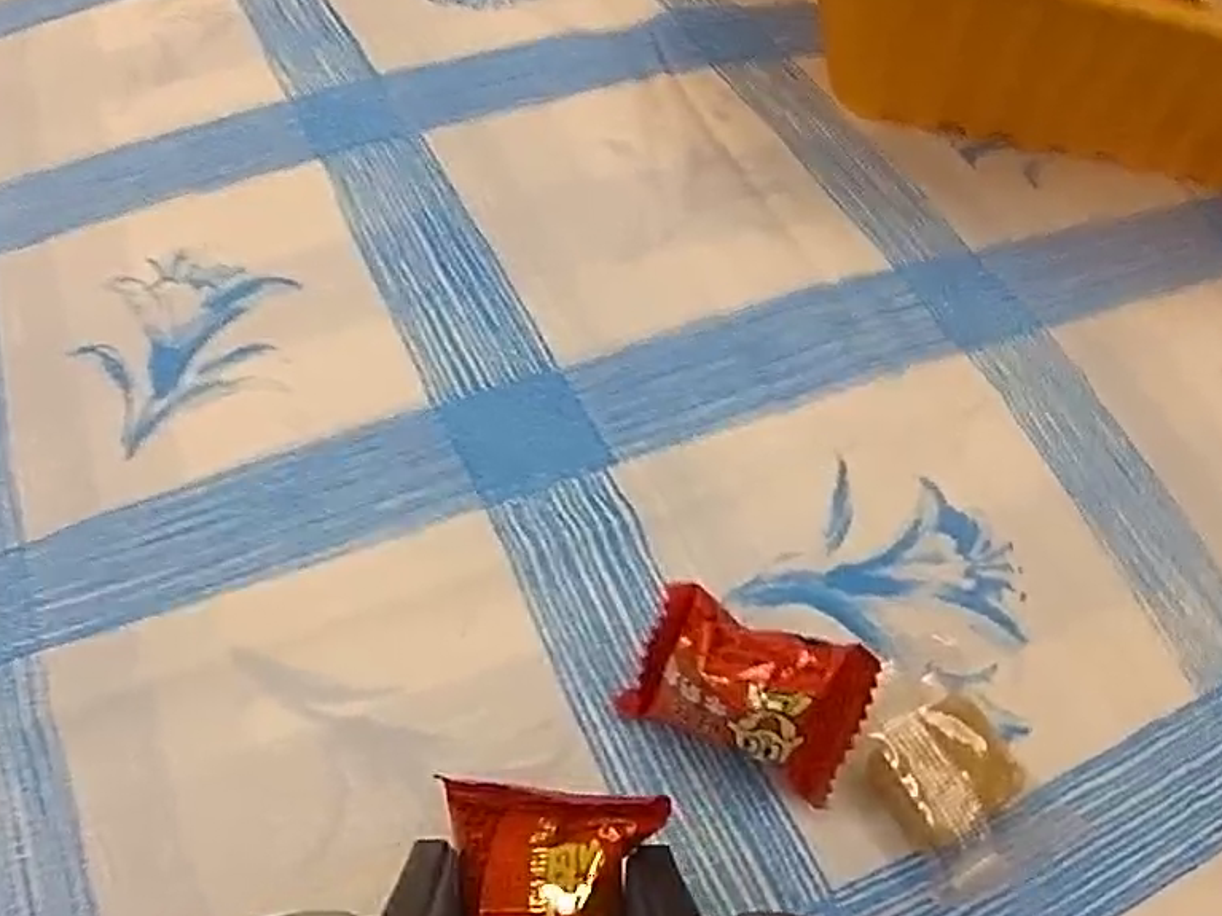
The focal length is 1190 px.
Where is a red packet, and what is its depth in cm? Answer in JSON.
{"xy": [778, 696], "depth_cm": 18.2}
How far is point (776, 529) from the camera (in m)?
0.223
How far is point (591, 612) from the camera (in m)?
0.214
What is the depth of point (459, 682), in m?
0.205
